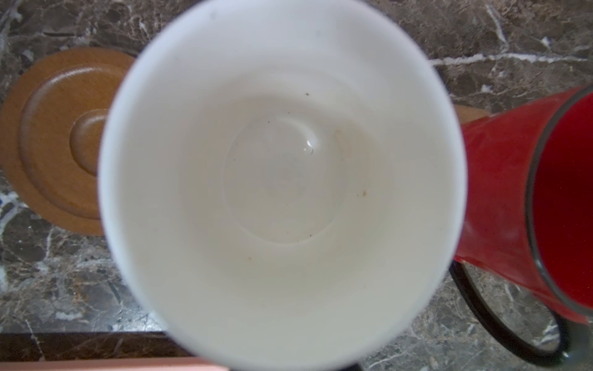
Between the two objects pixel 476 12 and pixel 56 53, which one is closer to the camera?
pixel 56 53

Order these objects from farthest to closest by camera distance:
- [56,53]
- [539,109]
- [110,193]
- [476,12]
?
[476,12]
[56,53]
[539,109]
[110,193]

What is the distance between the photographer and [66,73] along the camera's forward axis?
0.128 meters

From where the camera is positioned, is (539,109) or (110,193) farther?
(539,109)

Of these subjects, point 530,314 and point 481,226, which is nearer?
point 481,226

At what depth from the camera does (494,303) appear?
18.6 cm

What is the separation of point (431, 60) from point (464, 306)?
0.200 m

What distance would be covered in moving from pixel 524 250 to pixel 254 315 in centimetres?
10.2

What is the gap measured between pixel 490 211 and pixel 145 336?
0.219 m

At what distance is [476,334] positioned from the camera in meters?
0.185

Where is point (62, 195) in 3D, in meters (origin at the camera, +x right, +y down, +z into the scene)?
(-0.147, 0.007, 0.131)

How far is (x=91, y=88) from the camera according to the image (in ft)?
0.429

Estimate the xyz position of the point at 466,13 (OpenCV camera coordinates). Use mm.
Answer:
(141, -133, 173)

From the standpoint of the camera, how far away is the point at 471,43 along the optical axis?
17.4 centimetres

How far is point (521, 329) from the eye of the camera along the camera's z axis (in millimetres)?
191

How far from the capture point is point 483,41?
175 millimetres

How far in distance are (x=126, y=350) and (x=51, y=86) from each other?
6.68 inches

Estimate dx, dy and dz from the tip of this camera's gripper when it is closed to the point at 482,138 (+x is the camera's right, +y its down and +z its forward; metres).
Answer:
(0.091, -0.071, 0.006)

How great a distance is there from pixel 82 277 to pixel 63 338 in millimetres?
41

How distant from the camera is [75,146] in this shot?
13.2 cm

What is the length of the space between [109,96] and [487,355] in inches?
14.04

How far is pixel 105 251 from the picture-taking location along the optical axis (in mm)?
143

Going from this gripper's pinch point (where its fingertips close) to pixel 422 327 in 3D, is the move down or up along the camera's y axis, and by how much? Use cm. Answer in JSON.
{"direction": "down", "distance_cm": 6.4}

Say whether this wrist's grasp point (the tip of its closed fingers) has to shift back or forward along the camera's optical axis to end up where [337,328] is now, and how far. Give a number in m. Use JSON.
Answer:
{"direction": "back", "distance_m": 0.037}

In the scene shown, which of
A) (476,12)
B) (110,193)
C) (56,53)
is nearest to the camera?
(110,193)

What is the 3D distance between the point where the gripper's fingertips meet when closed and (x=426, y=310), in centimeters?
14.8

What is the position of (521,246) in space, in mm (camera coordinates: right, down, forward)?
(86, 22, 80)
